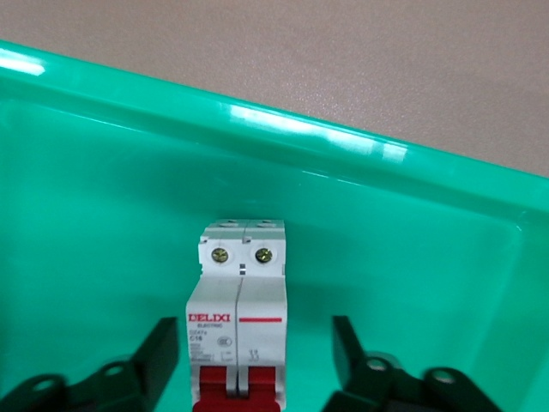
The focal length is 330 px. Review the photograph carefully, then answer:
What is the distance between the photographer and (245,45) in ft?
0.52

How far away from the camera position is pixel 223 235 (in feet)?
0.46

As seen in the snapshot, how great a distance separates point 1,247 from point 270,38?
181 mm

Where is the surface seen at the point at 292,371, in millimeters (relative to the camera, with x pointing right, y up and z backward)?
(9, -97, -195)

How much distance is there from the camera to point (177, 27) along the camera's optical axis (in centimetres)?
15.6

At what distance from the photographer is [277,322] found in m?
0.12

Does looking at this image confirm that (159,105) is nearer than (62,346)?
Yes

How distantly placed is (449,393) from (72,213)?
0.18 meters

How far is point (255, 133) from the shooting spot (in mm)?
139

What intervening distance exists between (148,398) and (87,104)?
12.7 cm

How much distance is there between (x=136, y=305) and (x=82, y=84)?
0.12 meters

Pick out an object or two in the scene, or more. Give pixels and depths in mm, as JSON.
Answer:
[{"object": "green tray", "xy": [412, 258], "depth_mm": 180}, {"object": "breaker", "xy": [238, 330], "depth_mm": 116}]

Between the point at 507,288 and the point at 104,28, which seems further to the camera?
the point at 507,288

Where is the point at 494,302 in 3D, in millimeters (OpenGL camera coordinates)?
(122, -53, -184)

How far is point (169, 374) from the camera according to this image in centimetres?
14.3

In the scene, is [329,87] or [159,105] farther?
[329,87]

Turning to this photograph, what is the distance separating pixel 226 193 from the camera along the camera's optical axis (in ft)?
0.57

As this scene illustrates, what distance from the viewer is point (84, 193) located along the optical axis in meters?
0.17
